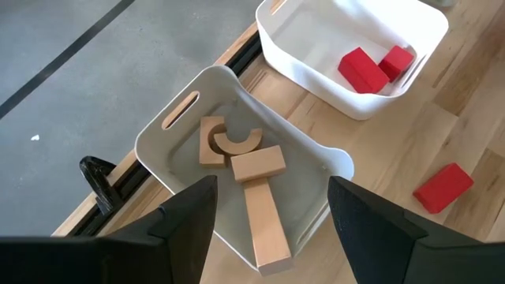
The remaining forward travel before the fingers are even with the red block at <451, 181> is 17.0 cm.
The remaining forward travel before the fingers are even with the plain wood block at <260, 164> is 18.1 cm.
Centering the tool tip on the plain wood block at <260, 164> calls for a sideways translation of 0.3 cm to the left.
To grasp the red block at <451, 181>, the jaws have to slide right.
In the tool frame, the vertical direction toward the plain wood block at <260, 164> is down.
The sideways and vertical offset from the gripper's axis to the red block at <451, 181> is 22.3 cm to the right and 8.8 cm down.
